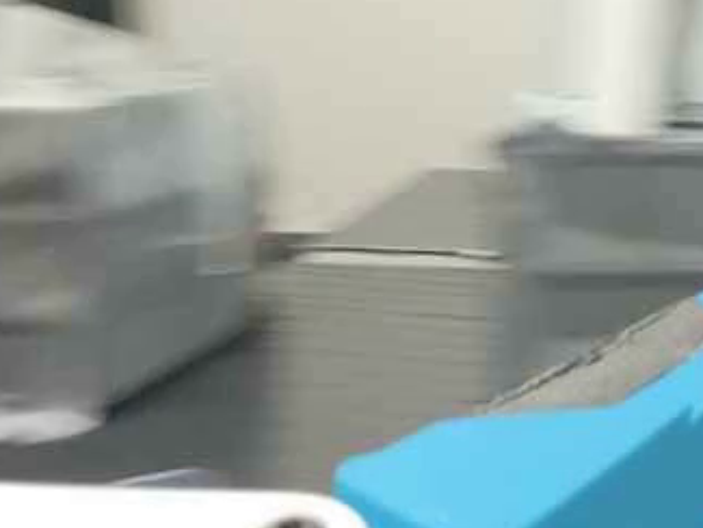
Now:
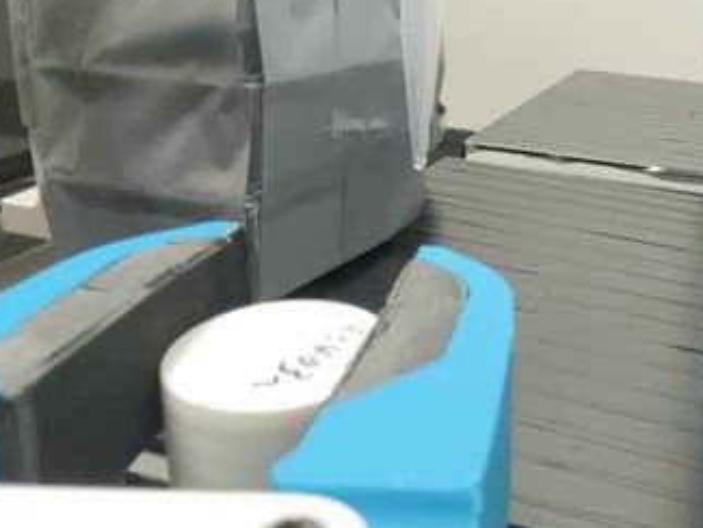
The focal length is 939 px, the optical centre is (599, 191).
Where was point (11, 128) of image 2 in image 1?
out of view
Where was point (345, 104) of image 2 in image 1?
[170, 225]
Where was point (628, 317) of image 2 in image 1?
[435, 379]
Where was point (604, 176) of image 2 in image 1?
[422, 263]
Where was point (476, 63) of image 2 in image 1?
[325, 171]
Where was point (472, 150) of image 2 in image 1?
[306, 252]
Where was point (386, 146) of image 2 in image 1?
[217, 257]
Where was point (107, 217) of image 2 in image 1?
out of view
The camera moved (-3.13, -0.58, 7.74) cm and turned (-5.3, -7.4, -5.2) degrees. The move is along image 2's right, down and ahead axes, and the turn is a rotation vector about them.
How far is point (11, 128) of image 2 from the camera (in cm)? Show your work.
In image 1: out of view, so can't triangulate
Depth by eye ≈ 39.5 cm
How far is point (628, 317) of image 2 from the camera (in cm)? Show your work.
In image 1: (435, 379)
Lens distortion: small
Corrected for the turn = (435, 379) rotated by (5.3, 7.4, 5.2) degrees = (547, 278)
Shift in x = 547 - 628 = -81 px
Pixels from centre = 547 - 599 = -52 px
Depth = (focal length * move right - pixels from centre * move ahead) / shift = (939 * (-3.13) - (-52) * 7.74) / (-81) = (-2939.07 - (-402.48)) / (-81) = -2536.59 / (-81) = 31.3 cm
